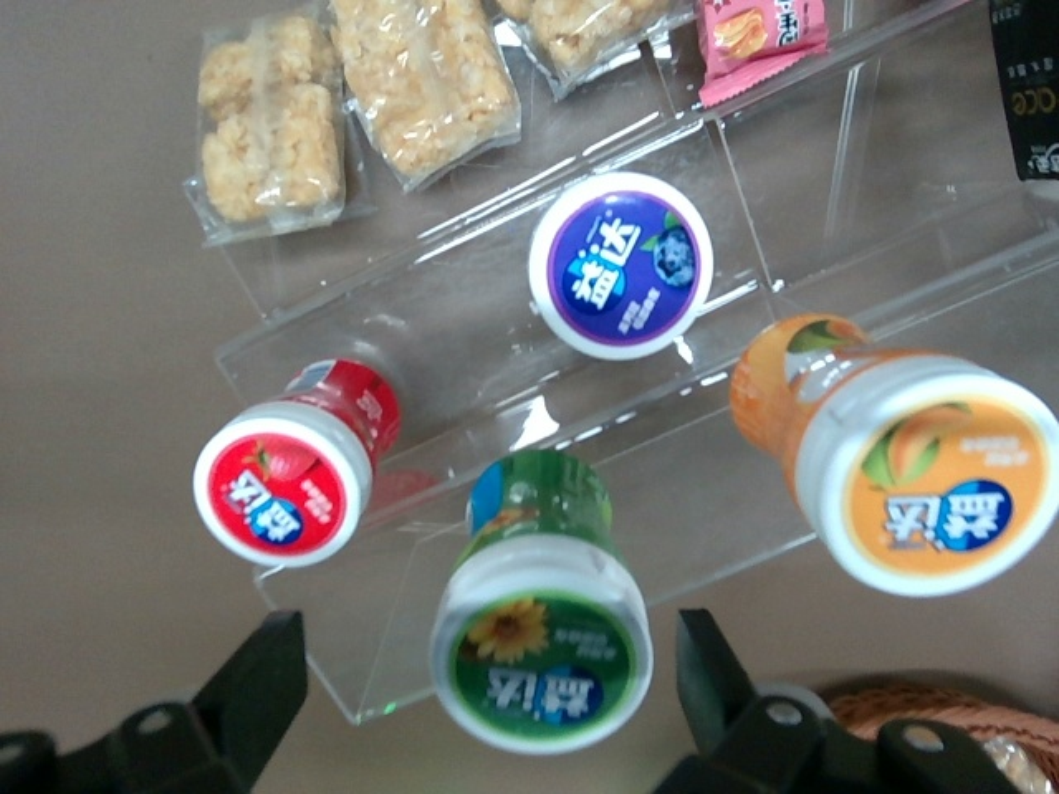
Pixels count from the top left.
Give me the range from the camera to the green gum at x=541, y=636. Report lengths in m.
approx. 0.152 m
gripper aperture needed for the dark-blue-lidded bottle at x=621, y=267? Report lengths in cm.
approx. 5.4 cm
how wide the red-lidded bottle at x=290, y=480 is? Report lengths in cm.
approx. 5.3 cm
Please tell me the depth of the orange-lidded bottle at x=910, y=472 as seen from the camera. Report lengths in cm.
approx. 14.0 cm
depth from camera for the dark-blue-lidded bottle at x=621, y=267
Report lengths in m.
approx. 0.187 m
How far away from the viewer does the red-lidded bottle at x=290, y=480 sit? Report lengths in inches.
approx. 8.2 in
